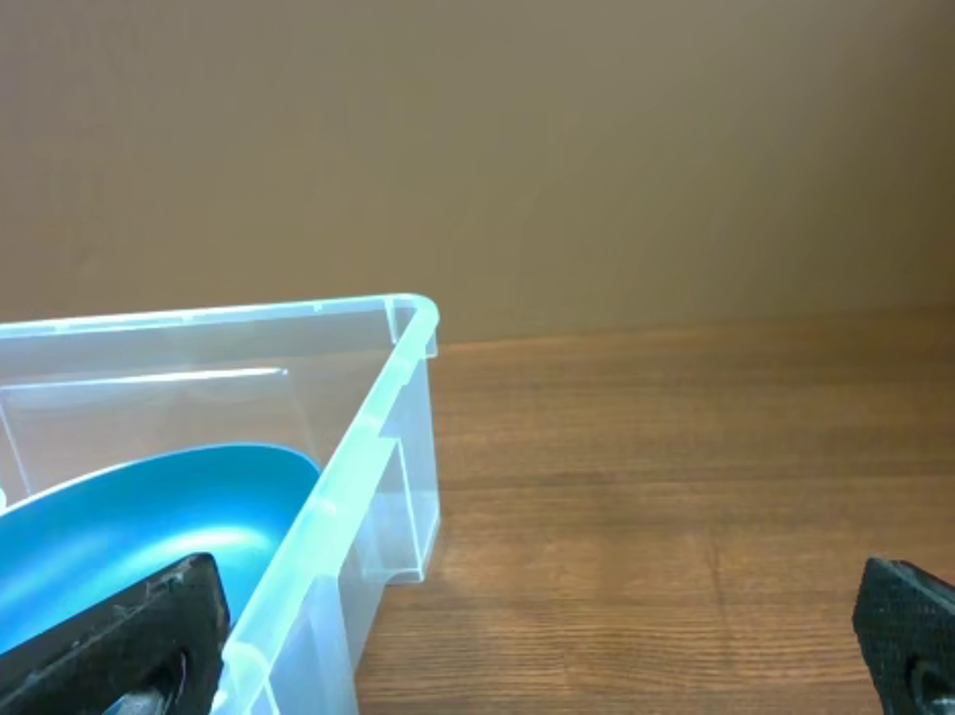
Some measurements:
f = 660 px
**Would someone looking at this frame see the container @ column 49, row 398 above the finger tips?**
yes

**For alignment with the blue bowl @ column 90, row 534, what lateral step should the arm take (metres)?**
left: 0.242 m

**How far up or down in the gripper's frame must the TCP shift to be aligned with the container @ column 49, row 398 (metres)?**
down: 0.127 m

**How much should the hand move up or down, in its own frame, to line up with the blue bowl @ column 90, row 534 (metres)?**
down: 0.157 m

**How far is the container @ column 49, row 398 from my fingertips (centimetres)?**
44.4 cm

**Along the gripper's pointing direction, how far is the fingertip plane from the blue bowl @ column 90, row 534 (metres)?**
0.193 m

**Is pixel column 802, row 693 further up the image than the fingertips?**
no

